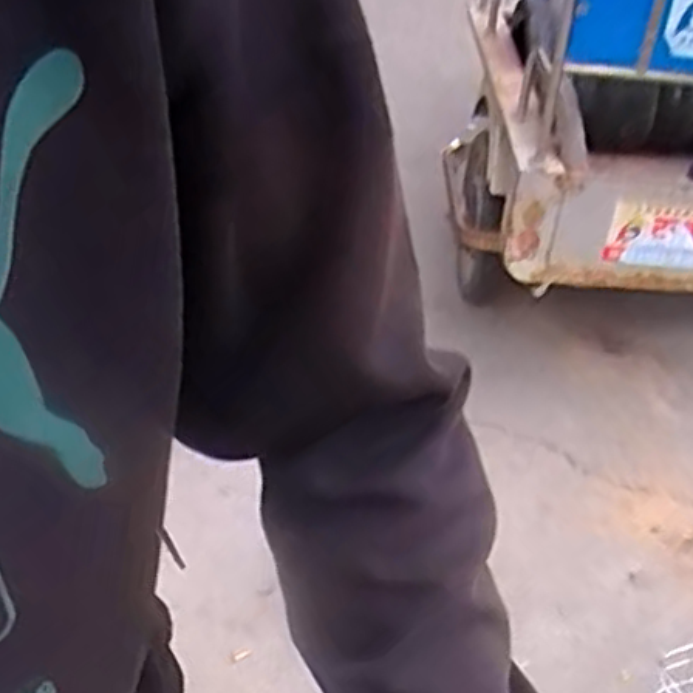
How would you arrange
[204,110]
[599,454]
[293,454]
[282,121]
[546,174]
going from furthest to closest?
1. [599,454]
2. [546,174]
3. [293,454]
4. [282,121]
5. [204,110]

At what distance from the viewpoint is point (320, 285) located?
0.33 metres

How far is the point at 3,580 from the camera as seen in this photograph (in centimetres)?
24.8

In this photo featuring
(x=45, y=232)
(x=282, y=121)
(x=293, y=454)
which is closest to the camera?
(x=45, y=232)

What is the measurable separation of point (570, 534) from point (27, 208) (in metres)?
1.83

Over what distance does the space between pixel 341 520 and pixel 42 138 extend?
7.60 inches

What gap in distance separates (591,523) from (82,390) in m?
1.78

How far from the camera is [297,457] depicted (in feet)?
1.21

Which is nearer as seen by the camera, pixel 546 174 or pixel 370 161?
pixel 370 161

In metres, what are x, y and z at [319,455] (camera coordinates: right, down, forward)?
(-0.011, 0.045, 0.363)

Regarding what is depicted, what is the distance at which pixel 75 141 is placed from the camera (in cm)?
23.2

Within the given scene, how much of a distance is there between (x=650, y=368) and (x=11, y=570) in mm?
2222

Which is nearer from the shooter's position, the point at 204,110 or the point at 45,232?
the point at 45,232

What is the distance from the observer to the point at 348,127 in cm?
31.6

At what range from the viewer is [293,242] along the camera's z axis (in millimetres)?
320

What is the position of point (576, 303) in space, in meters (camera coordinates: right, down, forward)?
(0.702, -0.122, 2.750)

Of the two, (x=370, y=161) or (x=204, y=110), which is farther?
(x=370, y=161)

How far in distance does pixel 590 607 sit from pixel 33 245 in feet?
5.67

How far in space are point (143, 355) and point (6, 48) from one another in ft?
0.28

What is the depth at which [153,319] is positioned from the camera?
0.27 m

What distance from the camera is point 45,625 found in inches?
10.57

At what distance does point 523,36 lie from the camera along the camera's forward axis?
2.52 m

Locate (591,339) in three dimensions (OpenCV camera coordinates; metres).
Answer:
(0.684, -0.014, 2.495)
